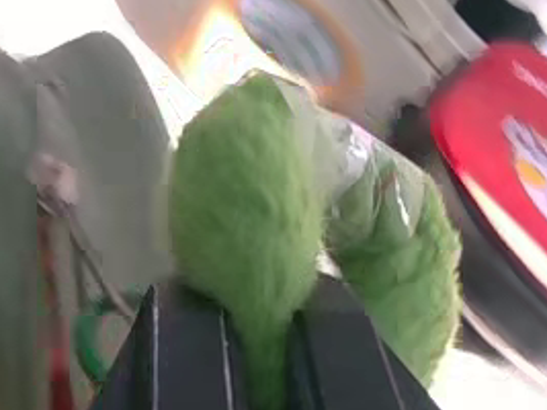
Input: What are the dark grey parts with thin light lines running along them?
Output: They appear to be the fingers of the gripper.
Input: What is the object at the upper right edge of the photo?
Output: It is a red item with a curved edge and a printed picture on it, though it is too blurry to name exactly.
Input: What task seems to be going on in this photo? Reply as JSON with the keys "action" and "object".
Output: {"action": "grasping or handling", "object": "fuzzy green item"}
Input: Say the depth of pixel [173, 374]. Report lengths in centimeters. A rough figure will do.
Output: I'd say 7 centimeters.
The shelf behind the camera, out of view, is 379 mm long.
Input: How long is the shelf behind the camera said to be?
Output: 379 mm
